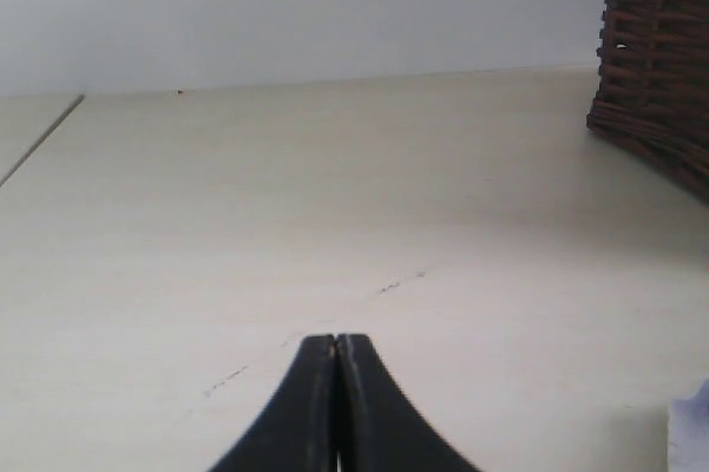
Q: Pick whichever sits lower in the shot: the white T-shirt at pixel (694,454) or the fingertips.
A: The white T-shirt at pixel (694,454).
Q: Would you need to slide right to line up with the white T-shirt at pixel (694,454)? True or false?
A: True.
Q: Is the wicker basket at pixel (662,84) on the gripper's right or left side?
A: Right.
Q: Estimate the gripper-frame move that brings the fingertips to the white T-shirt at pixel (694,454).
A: Right: 6.4 inches, down: 4.6 inches, forward: 4.3 inches.
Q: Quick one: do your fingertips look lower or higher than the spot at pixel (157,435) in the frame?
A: Higher.
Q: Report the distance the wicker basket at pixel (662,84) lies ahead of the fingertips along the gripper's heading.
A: 13.1 inches.
